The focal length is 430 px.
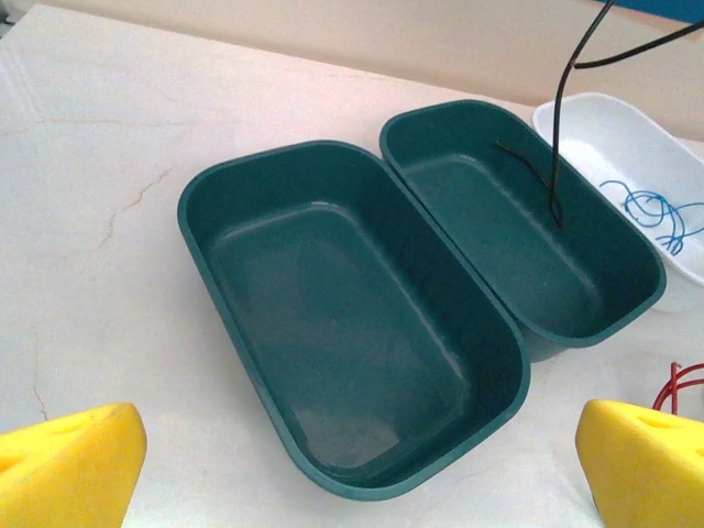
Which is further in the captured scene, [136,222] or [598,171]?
[598,171]

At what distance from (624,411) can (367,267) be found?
282 mm

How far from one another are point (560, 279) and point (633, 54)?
311 mm

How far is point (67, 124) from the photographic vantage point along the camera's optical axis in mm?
390

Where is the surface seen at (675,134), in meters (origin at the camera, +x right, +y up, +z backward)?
(0.455, 0.181, -0.603)

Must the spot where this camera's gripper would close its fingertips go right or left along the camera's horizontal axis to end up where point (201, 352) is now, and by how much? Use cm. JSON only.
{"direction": "left", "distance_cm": 10.5}

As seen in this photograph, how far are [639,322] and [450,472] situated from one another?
0.24m

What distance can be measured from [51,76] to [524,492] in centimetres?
54.8

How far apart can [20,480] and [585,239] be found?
0.42m

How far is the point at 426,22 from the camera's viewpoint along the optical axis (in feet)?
1.62

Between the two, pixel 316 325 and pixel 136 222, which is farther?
pixel 136 222

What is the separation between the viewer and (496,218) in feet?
1.39

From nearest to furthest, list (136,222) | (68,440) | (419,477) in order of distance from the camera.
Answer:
(68,440)
(419,477)
(136,222)

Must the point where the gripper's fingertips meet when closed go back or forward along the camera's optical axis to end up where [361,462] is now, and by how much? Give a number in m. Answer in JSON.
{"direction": "forward", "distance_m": 0.180}

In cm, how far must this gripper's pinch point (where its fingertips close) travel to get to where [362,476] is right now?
20.0

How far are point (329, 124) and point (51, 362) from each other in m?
0.33

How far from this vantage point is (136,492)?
24.4 centimetres

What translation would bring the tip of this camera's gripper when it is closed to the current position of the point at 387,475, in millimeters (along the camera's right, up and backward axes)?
(20, -96, -172)

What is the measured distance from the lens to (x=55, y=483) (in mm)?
69

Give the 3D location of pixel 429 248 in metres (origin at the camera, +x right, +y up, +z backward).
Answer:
(0.057, 0.011, -0.323)

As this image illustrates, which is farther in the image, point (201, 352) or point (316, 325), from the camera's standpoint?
point (316, 325)

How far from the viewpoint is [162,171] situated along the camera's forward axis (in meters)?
0.38

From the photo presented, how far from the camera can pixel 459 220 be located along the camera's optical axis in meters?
0.41

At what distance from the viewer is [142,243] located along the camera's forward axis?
1.100 ft

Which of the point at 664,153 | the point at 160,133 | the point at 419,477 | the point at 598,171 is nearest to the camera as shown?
the point at 419,477

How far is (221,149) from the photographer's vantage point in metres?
0.41

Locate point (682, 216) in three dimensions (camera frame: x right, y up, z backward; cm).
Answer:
(35.9, 5.1, -46.6)
